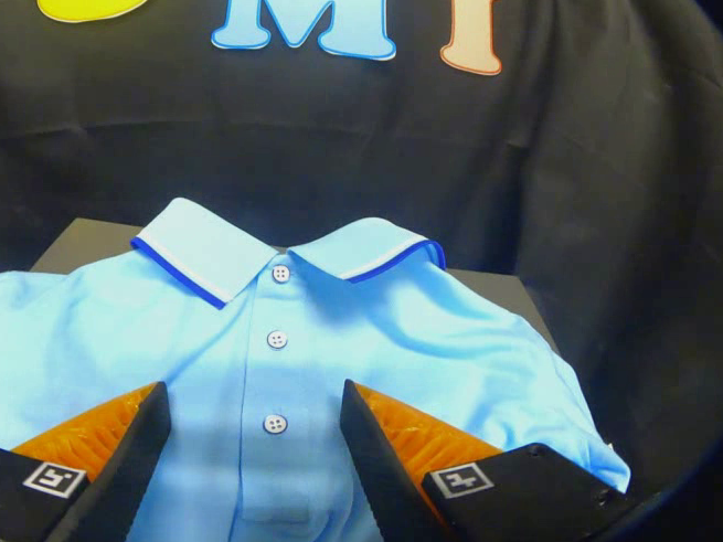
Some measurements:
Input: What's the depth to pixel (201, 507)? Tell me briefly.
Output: Pixel (201, 507) has a depth from the camera of 10.3 cm.
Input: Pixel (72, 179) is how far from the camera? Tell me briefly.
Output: From the viewpoint of this photo, pixel (72, 179) is 54.3 cm away.
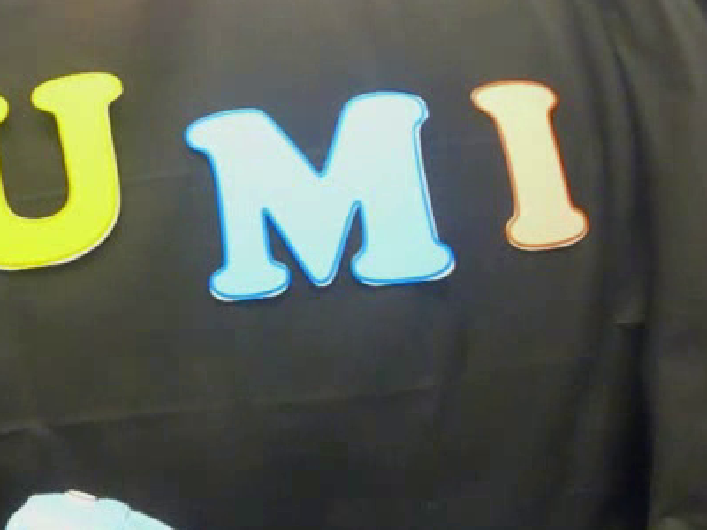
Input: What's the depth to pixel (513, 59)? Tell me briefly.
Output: Pixel (513, 59) has a depth from the camera of 90.3 cm.
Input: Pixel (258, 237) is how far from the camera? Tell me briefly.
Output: From the viewpoint of this photo, pixel (258, 237) is 80.1 cm away.
